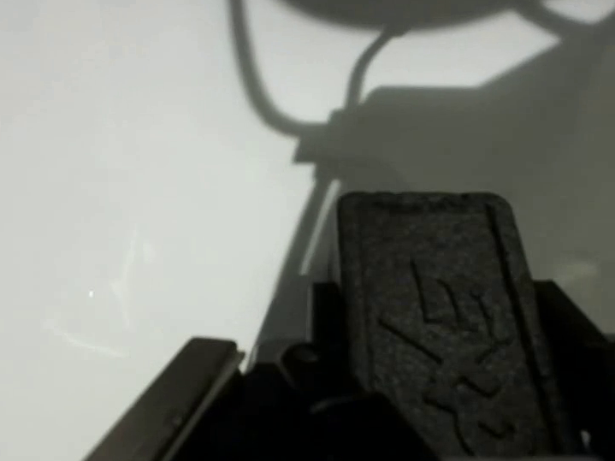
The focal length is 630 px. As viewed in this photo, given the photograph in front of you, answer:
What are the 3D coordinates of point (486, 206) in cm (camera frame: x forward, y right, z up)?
(16.8, 4.8, 0.6)

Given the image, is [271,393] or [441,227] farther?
[441,227]

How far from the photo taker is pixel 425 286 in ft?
0.494

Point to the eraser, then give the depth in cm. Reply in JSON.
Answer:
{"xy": [439, 240], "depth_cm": 16.0}

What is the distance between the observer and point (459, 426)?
0.419 ft

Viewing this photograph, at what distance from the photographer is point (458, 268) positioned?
0.155 meters

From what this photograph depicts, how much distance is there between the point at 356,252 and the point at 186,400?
0.214 feet

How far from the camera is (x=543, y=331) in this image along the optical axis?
0.145 m

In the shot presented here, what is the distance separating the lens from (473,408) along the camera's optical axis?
131mm

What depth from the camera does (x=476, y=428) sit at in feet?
0.422

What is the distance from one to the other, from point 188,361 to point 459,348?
61mm

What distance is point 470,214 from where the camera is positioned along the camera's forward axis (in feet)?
0.545

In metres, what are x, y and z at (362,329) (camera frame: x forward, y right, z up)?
(0.142, 0.013, -0.023)

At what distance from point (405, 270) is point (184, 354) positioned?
0.060 meters

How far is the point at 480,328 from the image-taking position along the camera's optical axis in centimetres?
14.3
